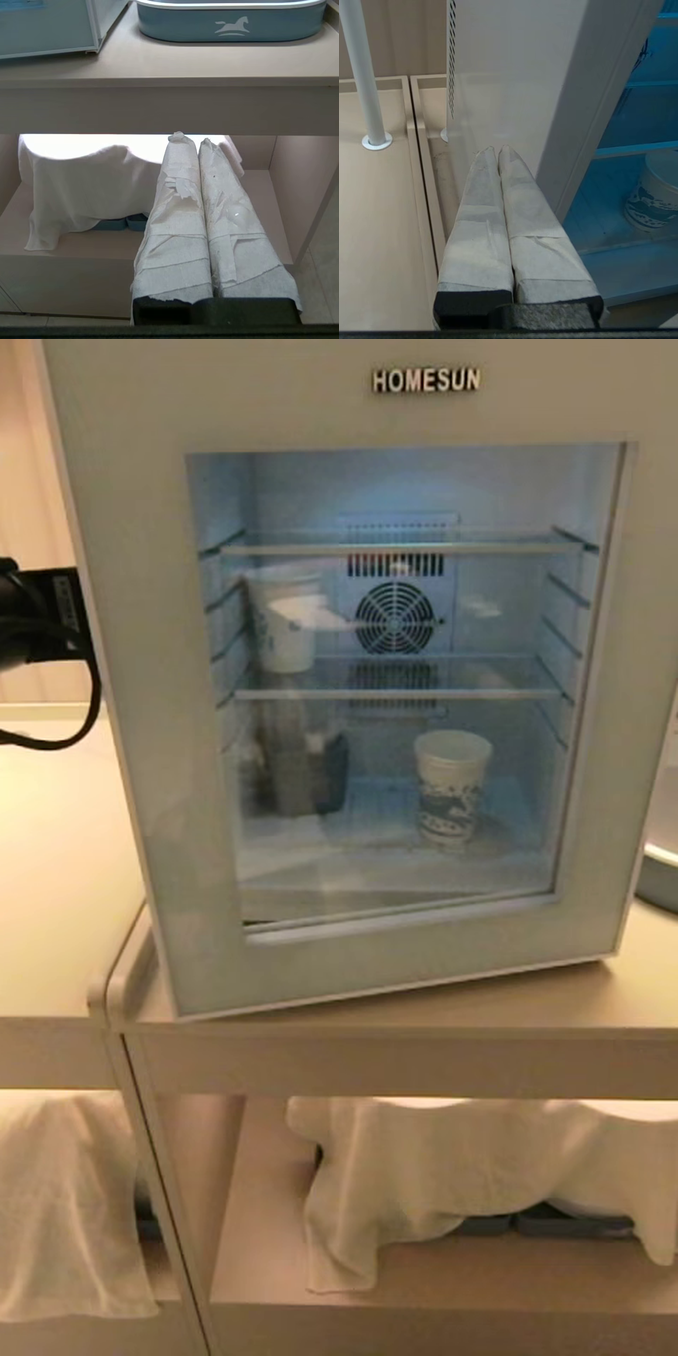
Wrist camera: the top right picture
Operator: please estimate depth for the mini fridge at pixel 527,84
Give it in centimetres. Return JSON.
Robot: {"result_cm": 17.2}
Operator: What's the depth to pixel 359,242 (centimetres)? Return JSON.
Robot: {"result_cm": 42.8}
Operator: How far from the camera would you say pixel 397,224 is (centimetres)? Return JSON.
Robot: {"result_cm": 46.0}
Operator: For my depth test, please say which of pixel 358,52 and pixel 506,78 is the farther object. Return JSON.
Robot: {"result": "pixel 358,52"}
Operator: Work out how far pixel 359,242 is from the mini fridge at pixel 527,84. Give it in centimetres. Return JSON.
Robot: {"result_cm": 37.9}
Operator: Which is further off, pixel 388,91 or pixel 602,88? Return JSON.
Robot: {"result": "pixel 388,91"}
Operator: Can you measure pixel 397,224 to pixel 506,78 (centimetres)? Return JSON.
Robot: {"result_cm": 34.3}
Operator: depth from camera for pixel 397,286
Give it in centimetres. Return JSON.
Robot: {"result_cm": 39.1}
